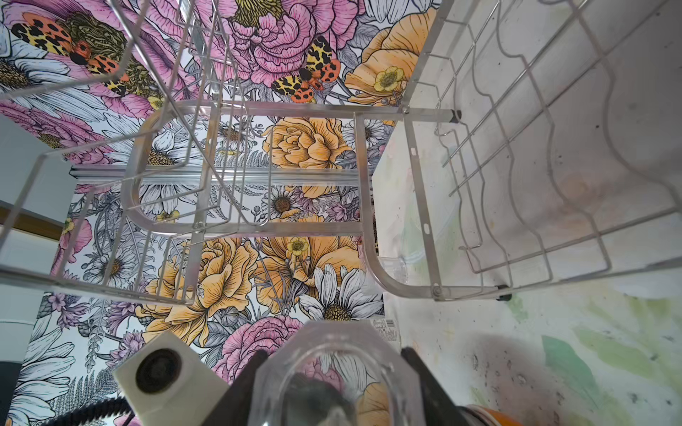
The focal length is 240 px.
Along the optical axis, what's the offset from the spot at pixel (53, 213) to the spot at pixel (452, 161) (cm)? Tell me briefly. Approximately -35.6 centimetres.
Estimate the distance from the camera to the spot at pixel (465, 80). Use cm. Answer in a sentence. Its depth is about 32.3 centimetres.
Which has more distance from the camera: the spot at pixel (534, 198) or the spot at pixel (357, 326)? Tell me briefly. The spot at pixel (534, 198), by depth.
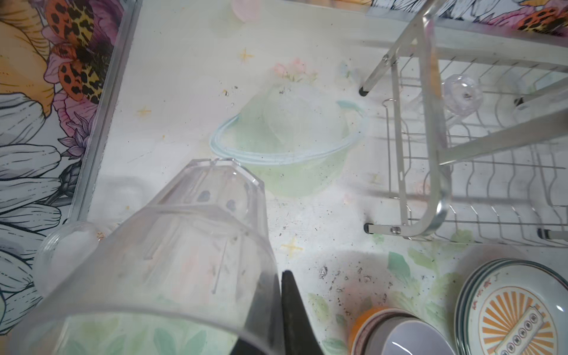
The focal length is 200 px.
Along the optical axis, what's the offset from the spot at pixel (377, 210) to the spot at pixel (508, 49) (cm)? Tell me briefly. Approximately 7.8 centimetres.
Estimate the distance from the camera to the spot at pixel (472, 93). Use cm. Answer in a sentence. Its depth is about 24.0 centimetres.
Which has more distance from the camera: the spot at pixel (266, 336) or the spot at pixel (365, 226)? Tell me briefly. The spot at pixel (365, 226), by depth.
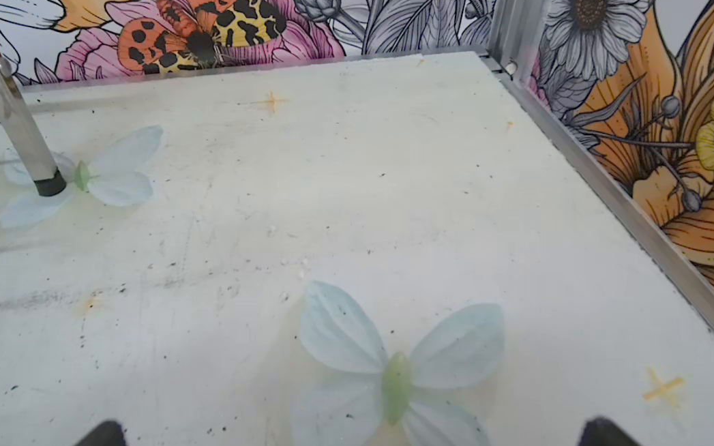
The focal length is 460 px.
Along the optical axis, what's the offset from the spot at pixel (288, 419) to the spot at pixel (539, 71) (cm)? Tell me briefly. Approximately 26.0 centimetres.
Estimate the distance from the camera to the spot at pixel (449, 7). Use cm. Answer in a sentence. Its depth is about 45.3 centimetres.
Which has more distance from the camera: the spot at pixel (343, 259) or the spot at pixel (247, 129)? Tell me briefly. The spot at pixel (247, 129), by depth.
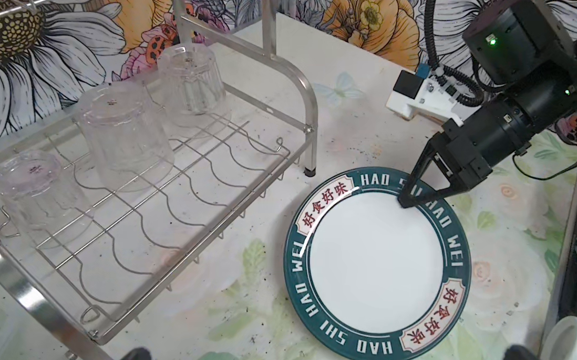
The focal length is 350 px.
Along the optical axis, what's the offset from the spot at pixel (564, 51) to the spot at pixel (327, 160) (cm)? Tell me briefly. Approximately 26.5 centimetres.
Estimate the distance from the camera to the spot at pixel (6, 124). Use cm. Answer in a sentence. Its depth is about 58.4 centimetres.
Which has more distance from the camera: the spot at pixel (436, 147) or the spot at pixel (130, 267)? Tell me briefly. The spot at pixel (130, 267), by depth.
